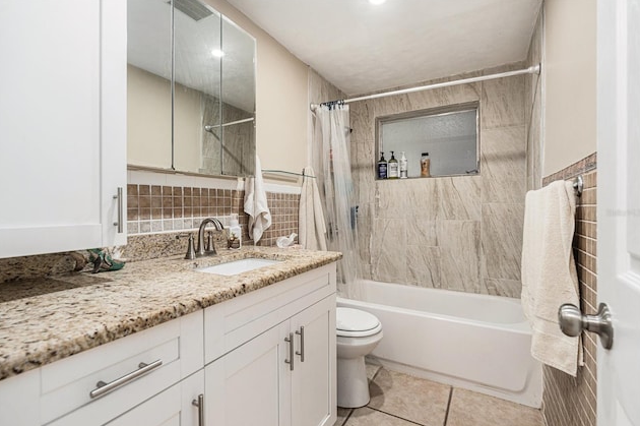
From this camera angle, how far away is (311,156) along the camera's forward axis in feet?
8.44

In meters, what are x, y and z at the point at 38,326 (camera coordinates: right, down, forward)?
(-0.57, 0.23, 0.61)

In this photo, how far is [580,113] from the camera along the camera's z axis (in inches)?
43.3

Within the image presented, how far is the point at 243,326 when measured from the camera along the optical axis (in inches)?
38.8

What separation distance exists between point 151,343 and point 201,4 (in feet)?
5.37

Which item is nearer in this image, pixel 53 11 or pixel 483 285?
pixel 53 11

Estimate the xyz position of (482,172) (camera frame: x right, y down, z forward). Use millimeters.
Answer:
(1417, -356, 2660)

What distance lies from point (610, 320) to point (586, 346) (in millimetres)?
711

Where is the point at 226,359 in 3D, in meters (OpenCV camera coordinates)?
(-0.28, 0.44, 0.92)

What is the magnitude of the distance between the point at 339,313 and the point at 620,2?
6.20 feet

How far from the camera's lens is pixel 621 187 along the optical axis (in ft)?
1.51

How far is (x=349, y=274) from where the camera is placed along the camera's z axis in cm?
250

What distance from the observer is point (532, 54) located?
213 cm

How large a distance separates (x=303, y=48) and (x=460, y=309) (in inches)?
99.3

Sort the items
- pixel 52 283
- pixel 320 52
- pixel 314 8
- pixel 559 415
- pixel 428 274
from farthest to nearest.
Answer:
pixel 428 274 → pixel 320 52 → pixel 314 8 → pixel 559 415 → pixel 52 283

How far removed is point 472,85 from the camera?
2.70m

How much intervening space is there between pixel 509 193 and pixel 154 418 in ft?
9.15

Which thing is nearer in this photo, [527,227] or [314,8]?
[527,227]

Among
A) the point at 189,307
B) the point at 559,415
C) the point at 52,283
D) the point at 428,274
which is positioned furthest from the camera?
the point at 428,274

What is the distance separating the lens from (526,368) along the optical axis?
5.94 ft

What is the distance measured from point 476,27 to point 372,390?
2.51 metres

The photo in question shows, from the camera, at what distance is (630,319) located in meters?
0.42

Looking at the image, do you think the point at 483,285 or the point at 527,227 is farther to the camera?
the point at 483,285
